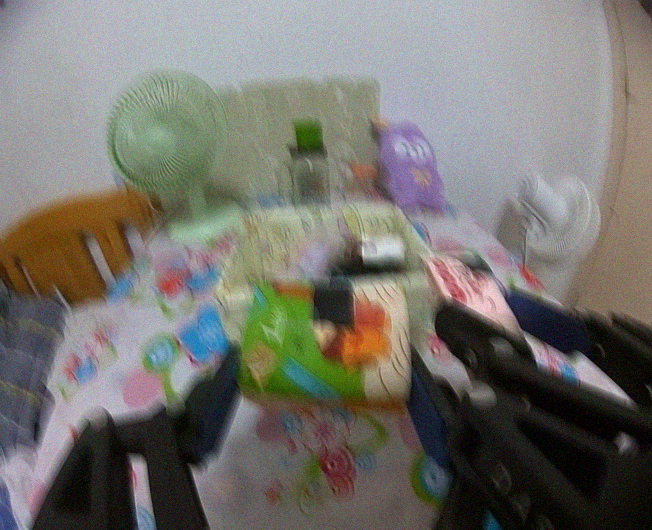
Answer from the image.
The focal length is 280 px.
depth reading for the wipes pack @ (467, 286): 12.9 cm.
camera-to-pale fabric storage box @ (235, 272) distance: 25.6 cm.
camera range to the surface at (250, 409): 22.3 cm.
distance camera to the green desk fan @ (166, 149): 35.8 cm.
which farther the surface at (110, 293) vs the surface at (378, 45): The surface at (378, 45).
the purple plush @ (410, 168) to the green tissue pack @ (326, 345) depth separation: 44.0 cm.
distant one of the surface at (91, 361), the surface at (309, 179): The surface at (309, 179).
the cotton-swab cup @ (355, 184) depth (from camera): 59.4 cm.
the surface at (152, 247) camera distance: 49.1 cm.
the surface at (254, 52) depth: 47.1 cm.
